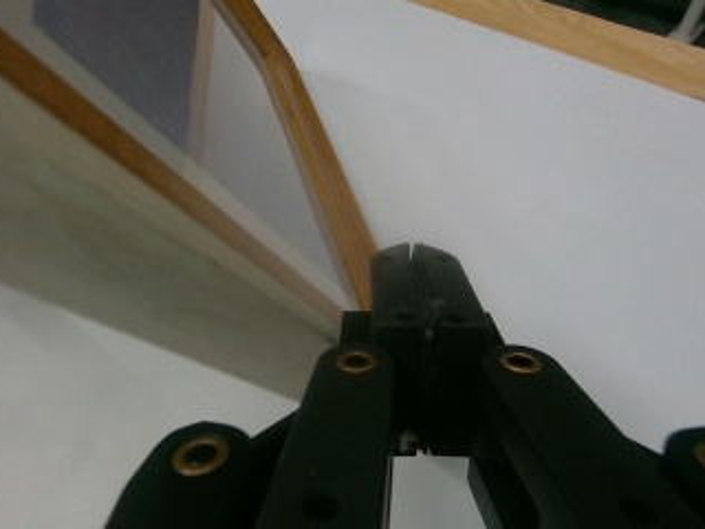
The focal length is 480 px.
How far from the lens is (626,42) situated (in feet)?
1.15

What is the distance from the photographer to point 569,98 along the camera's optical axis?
28.5 centimetres

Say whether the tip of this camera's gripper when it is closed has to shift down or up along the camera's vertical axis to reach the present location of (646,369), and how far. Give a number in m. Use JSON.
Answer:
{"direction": "down", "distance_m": 0.034}

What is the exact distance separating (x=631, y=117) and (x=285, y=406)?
248 millimetres

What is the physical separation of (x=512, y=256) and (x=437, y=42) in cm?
18.7

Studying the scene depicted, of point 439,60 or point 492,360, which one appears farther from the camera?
point 439,60

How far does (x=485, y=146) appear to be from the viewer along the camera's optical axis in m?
0.26

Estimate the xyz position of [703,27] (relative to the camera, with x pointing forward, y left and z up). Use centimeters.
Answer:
(137.9, -103.7, 70.0)

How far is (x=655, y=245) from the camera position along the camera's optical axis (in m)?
0.22

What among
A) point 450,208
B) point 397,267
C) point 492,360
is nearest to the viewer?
point 492,360

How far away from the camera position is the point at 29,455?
180 millimetres

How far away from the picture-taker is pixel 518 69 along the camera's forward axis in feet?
1.00

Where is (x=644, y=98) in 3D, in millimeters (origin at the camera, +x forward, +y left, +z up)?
(281, -175, 100)

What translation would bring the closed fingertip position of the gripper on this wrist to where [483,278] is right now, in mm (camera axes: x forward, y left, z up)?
(100, -47, 0)

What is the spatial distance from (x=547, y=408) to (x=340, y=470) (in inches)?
1.12

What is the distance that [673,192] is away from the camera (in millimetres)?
235

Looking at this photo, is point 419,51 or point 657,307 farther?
point 419,51

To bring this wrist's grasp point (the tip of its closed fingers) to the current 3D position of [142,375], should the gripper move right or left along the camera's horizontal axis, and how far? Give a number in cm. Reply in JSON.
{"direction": "left", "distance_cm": 9.7}

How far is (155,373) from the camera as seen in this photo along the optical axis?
0.20 metres

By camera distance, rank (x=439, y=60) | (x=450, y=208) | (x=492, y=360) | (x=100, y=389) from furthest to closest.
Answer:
(x=439, y=60) > (x=450, y=208) > (x=100, y=389) > (x=492, y=360)

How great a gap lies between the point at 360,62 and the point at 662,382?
0.835 ft

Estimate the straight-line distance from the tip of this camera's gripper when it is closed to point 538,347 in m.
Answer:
0.10

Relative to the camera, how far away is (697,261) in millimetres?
211

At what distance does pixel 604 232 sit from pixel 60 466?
248mm

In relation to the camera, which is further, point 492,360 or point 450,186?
point 450,186

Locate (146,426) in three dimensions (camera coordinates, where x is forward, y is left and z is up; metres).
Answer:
(0.183, 0.078, -0.062)
